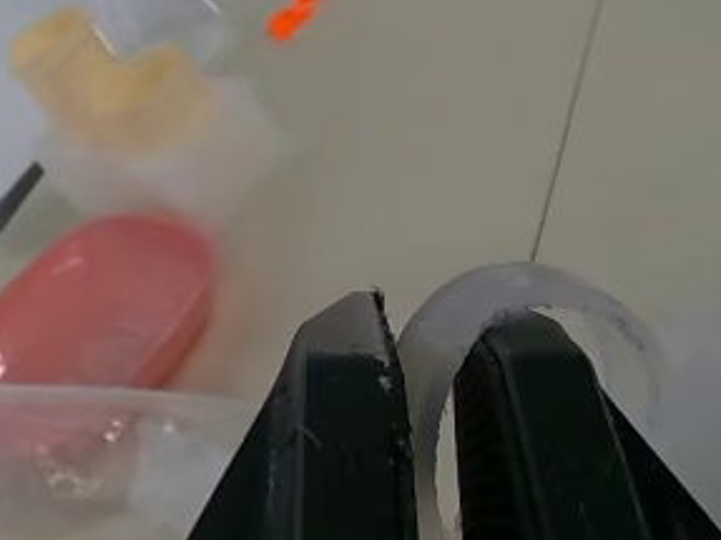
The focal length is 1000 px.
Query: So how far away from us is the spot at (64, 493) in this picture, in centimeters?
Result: about 36.7 centimeters
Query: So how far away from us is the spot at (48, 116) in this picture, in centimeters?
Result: about 52.4 centimeters
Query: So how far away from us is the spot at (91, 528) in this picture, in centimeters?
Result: about 35.6 centimeters
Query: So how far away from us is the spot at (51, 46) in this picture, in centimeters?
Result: about 51.6 centimeters
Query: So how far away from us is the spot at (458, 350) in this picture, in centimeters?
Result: about 8.8 centimeters
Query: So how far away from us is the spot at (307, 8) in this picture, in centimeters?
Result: about 65.6 centimeters
